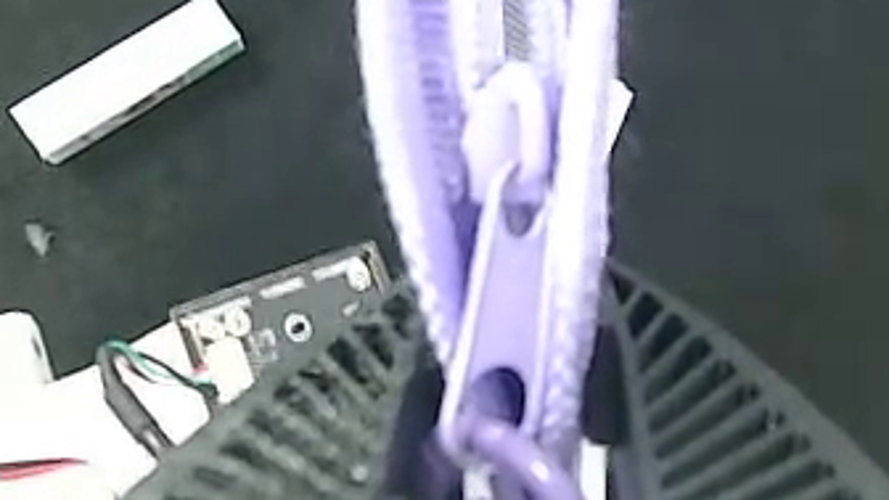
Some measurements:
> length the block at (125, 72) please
about 6.0 centimetres
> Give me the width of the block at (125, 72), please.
about 2.0 centimetres
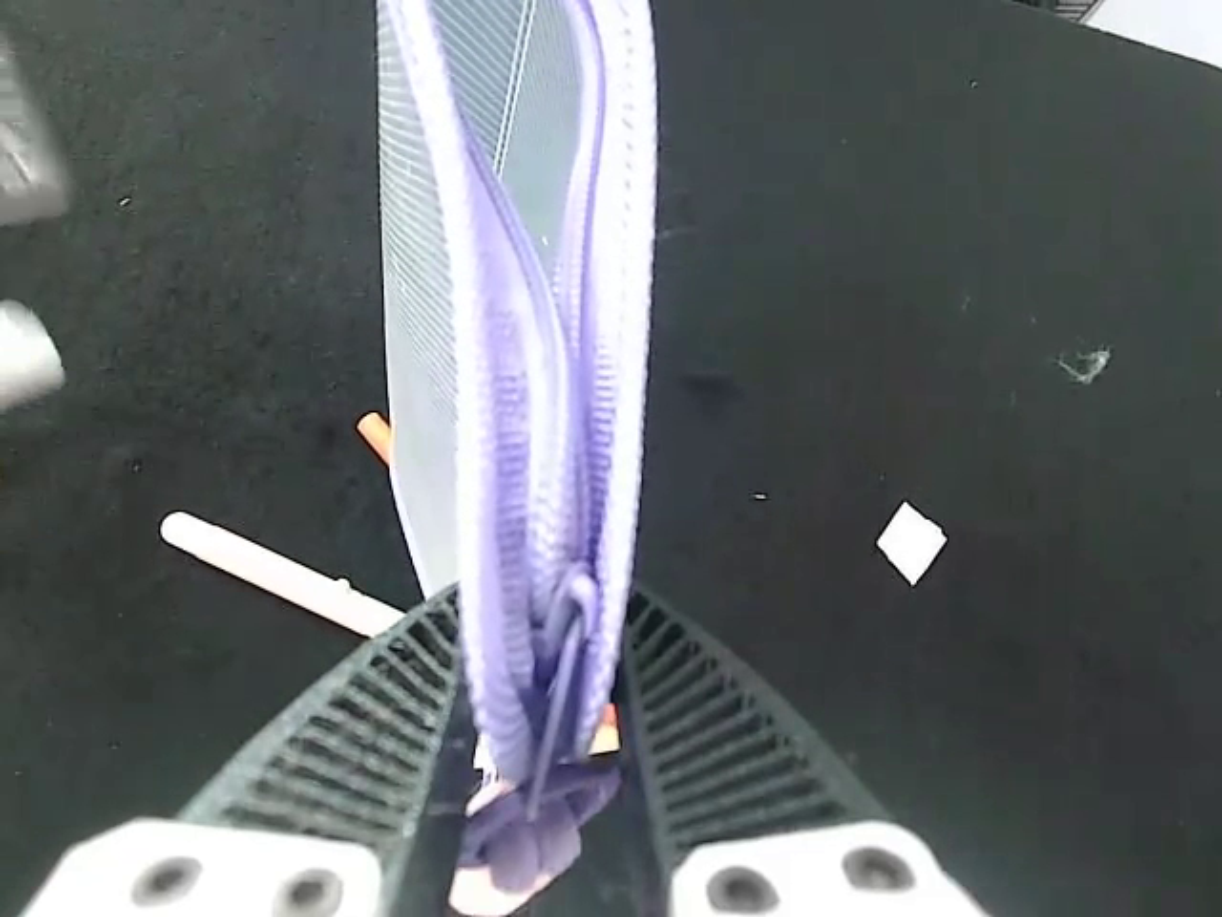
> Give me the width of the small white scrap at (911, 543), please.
about 2.0 centimetres
